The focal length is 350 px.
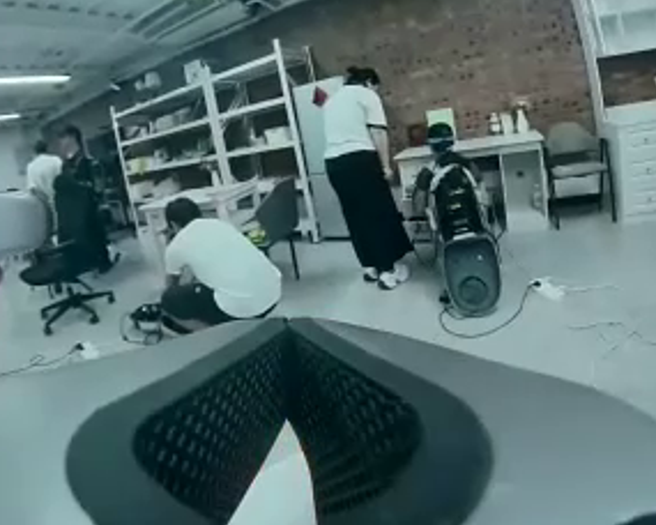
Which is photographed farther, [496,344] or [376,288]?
[376,288]

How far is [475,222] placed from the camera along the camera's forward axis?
175.5cm

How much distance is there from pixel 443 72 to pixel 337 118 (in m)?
1.42

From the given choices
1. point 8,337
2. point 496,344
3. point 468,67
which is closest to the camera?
point 496,344

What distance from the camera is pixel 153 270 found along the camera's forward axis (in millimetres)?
3171

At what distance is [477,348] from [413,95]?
7.362ft

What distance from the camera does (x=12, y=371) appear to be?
1694 mm

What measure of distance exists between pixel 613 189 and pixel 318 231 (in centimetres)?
240.0

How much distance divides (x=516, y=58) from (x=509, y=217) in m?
1.31

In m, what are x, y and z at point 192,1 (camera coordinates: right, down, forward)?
(-1.306, -2.422, 2.490)

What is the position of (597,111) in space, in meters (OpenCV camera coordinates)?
(2.189, -1.020, 2.233)

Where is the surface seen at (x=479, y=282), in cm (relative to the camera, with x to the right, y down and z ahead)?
(75.5, 12.3, 173.8)

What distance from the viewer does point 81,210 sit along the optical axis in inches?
88.39

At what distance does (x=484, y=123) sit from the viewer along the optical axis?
2.69m

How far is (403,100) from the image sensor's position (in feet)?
9.42

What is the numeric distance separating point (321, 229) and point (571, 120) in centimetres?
235.9

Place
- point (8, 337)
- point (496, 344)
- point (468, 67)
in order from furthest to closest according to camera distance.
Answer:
point (468, 67)
point (8, 337)
point (496, 344)

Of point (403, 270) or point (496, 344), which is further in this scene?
point (403, 270)

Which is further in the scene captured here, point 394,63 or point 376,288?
point 394,63

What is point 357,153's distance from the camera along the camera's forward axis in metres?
1.92

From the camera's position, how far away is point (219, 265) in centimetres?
161.4

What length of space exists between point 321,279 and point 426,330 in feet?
3.11

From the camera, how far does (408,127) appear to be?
297.1 centimetres
